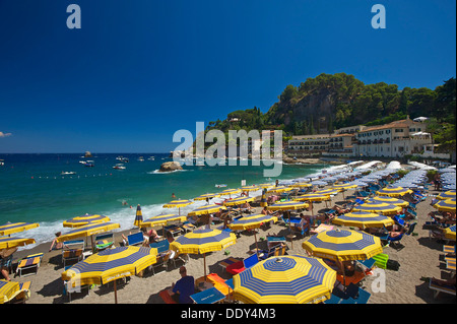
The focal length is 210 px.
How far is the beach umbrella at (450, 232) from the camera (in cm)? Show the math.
Opposite edges: (454, 224), (454, 240)
Physical size ≈ 35.4 cm
Size in the image = 240 − 224 = 16 px
Depth = focal length × physical size / size in the image = 210 × 35.4 / 16 = 464.6 cm
